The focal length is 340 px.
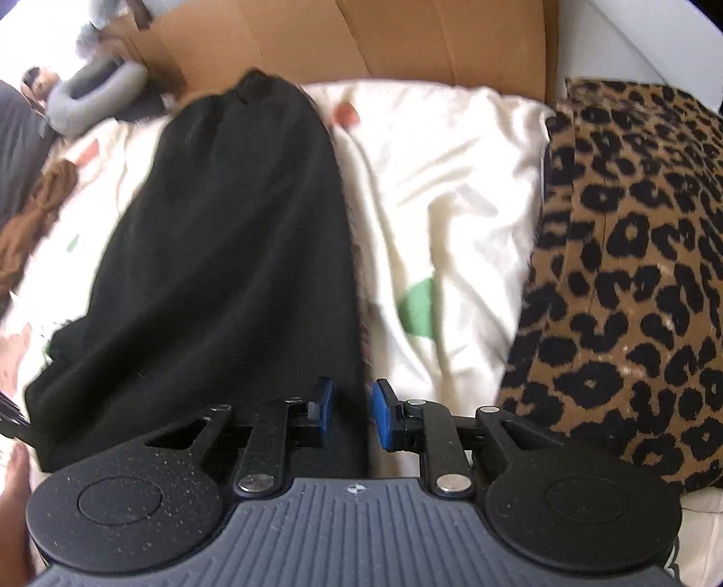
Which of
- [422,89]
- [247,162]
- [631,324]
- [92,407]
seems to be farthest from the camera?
[422,89]

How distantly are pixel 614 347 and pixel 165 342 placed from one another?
25.2 cm

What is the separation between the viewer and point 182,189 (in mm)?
265

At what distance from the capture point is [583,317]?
0.123 metres

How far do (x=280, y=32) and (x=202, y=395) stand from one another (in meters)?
0.493

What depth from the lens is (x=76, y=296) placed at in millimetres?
309

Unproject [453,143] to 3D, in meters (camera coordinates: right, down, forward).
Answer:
(0.078, -0.139, 0.254)

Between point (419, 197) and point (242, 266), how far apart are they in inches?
5.33

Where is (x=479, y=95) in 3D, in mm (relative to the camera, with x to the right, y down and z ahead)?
(117, -211, 271)

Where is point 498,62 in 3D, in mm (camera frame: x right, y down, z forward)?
(142, -252, 257)

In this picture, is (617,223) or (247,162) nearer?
(617,223)

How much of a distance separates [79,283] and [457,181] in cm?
45.1

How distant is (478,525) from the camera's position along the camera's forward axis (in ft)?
0.151

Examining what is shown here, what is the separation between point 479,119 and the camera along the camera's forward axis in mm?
256

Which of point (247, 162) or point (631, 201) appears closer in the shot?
point (631, 201)

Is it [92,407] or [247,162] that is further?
[247,162]

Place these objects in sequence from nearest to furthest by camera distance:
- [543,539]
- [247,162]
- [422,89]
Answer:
[543,539]
[247,162]
[422,89]

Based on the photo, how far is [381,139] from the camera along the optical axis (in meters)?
0.284

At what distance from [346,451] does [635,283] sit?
0.151 metres

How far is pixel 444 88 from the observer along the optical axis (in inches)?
11.82

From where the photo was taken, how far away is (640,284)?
0.113m

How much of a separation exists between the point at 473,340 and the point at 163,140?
37.6 cm

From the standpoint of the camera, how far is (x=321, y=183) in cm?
22.0
